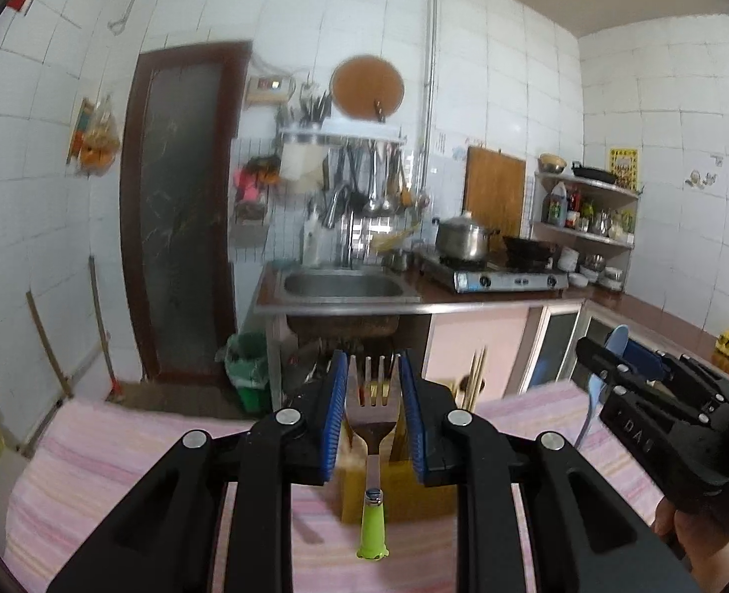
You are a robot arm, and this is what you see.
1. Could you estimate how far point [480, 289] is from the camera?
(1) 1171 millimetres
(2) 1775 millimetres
(1) 1171 millimetres
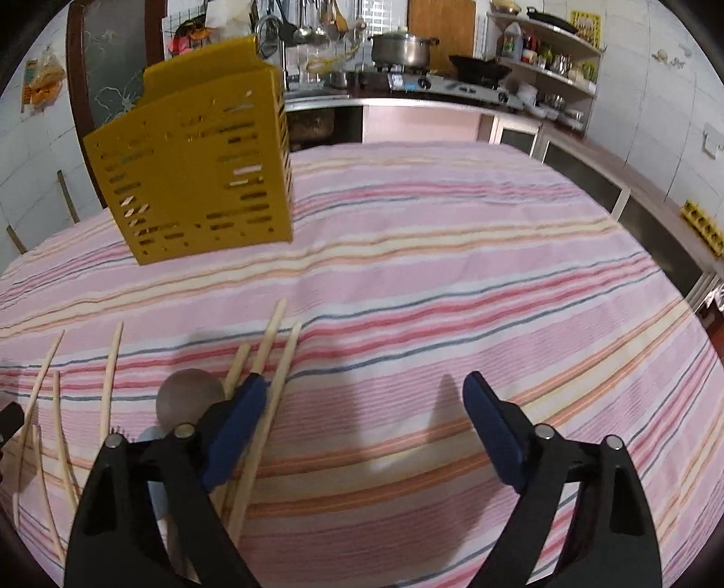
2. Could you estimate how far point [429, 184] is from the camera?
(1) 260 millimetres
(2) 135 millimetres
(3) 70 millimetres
(1) 260 millimetres
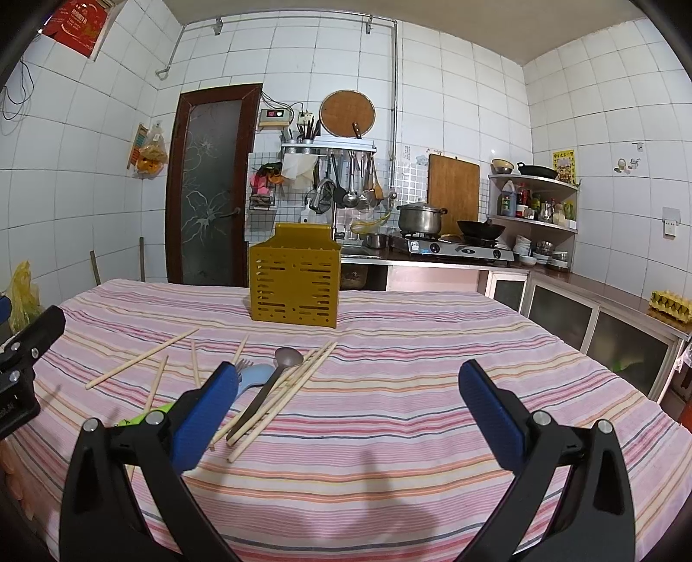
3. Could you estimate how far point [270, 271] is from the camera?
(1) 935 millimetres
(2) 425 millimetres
(2) 425 millimetres
